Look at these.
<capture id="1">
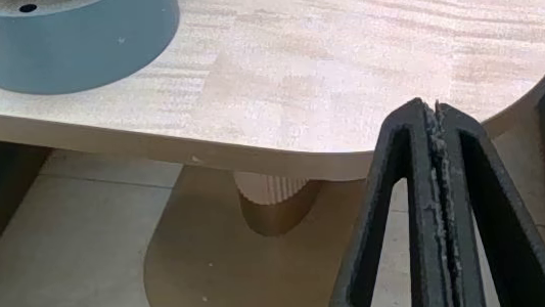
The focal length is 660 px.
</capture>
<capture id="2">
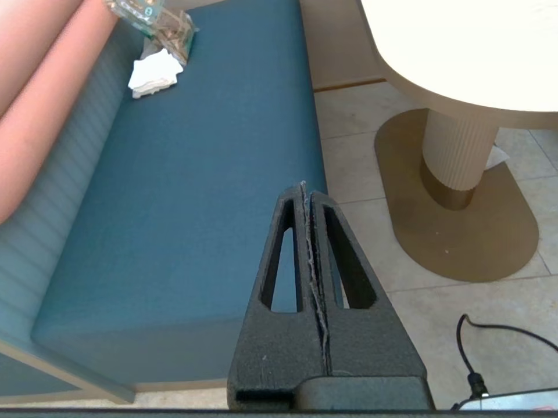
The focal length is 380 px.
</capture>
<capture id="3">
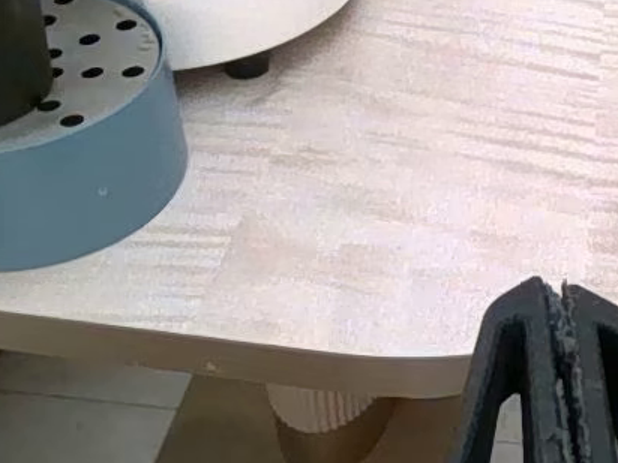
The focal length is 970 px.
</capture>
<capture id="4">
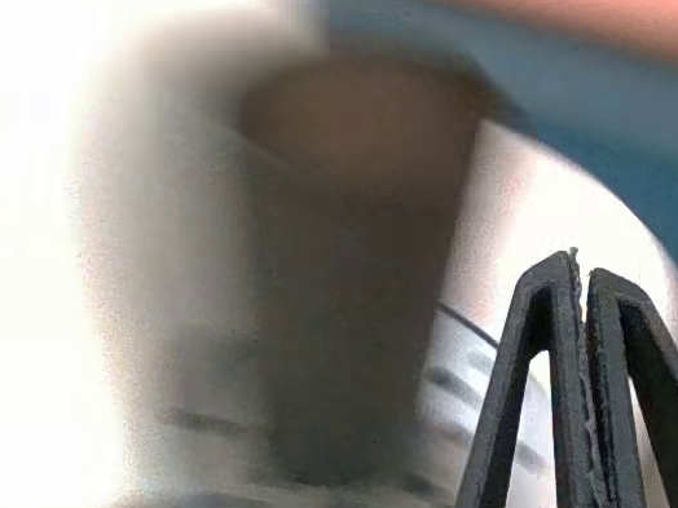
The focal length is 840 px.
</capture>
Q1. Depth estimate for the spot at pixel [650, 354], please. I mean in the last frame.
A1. 4.4 inches

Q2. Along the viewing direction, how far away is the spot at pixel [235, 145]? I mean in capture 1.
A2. 12.7 inches

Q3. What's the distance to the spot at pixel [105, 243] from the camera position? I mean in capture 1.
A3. 43.9 inches

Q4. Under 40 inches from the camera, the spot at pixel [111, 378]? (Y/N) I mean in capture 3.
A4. N

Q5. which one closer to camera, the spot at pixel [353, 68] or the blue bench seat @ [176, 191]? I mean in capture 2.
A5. the blue bench seat @ [176, 191]

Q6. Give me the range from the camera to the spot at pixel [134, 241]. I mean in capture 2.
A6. 27.1 inches

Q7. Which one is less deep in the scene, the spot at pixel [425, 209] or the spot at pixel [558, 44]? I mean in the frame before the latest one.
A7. the spot at pixel [425, 209]

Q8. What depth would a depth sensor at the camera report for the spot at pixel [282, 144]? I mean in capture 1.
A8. 12.5 inches

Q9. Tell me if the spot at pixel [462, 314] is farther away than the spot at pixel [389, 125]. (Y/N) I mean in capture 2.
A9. N

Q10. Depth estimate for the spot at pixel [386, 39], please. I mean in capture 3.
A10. 18.4 inches

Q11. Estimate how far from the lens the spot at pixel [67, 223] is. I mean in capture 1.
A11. 45.4 inches

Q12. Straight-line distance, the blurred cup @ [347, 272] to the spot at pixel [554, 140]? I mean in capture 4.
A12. 41.1 inches

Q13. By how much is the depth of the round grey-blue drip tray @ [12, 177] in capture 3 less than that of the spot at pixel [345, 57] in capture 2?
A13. 52.0 inches

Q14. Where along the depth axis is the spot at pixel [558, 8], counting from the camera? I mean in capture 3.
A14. 18.4 inches

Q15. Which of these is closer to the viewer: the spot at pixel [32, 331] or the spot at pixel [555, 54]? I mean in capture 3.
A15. the spot at pixel [32, 331]

